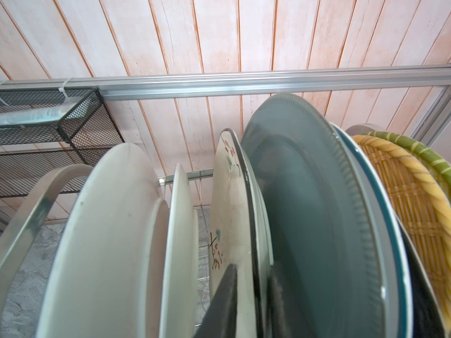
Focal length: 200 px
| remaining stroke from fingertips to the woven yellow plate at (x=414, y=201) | 5.6 cm |
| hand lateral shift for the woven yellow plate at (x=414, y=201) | Right: 11.6 cm |
